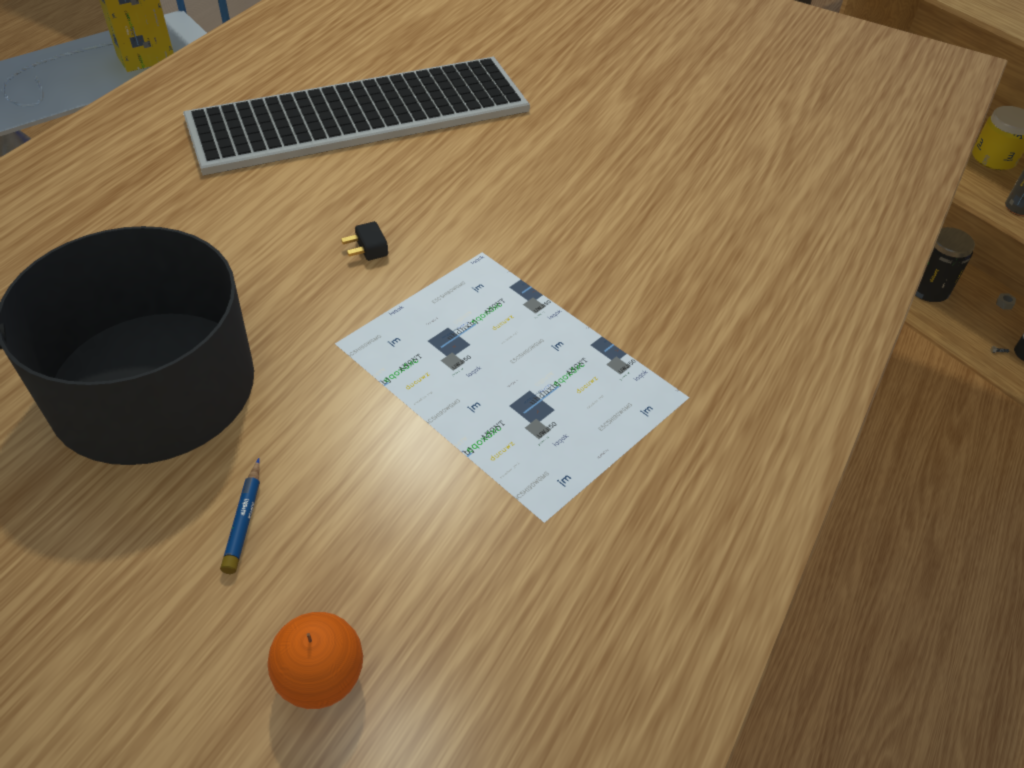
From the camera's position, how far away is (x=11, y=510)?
0.779m

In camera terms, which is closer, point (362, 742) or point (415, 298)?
point (362, 742)

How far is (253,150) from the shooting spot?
3.632 ft

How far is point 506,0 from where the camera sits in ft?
4.663

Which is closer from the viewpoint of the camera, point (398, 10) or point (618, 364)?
point (618, 364)

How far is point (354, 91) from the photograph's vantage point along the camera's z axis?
1.202 m

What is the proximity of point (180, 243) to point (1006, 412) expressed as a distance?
1568 mm

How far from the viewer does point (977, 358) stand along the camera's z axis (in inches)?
71.94

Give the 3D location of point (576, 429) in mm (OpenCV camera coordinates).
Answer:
(62, 44, 861)

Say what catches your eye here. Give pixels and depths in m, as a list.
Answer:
- marker (241, 521): 0.766 m
- keyboard (350, 114): 1.167 m

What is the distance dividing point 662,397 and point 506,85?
0.561 m

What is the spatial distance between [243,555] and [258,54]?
823mm

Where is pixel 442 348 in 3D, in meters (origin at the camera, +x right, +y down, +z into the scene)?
(-0.072, -0.037, 0.924)

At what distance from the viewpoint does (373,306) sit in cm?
96.0

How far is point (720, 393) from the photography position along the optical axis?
2.949 feet

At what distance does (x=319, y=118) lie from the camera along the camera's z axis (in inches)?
45.76

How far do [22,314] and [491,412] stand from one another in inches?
17.20

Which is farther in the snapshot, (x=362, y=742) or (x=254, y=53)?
(x=254, y=53)
